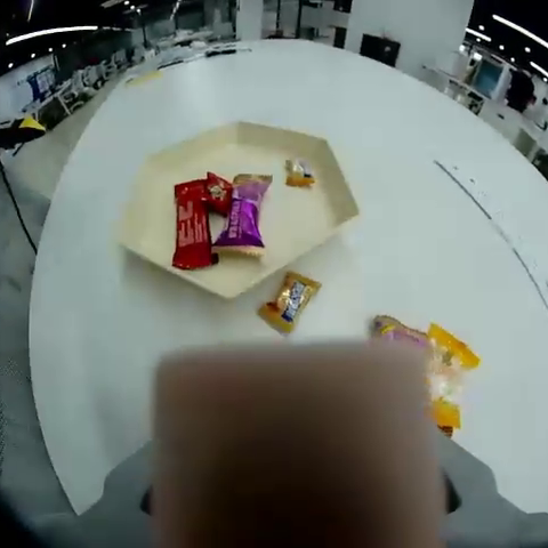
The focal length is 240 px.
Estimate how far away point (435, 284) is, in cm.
18.6
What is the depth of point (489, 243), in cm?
22.1
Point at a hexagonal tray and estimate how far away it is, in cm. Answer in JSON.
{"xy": [299, 217], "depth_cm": 20.2}
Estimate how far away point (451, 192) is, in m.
0.260
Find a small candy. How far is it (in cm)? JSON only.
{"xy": [282, 313], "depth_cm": 15.9}
